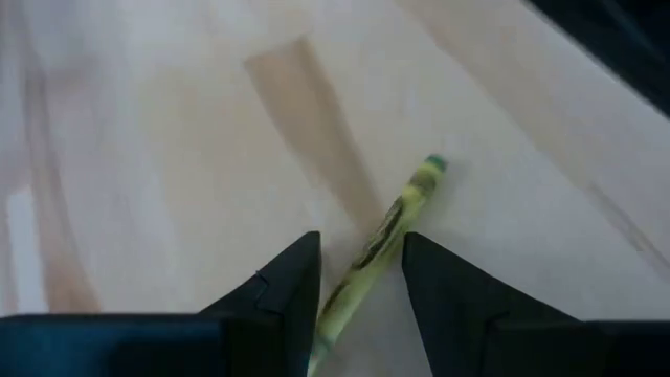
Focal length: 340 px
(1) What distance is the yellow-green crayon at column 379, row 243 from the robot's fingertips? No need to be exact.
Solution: approximately 1 centimeter
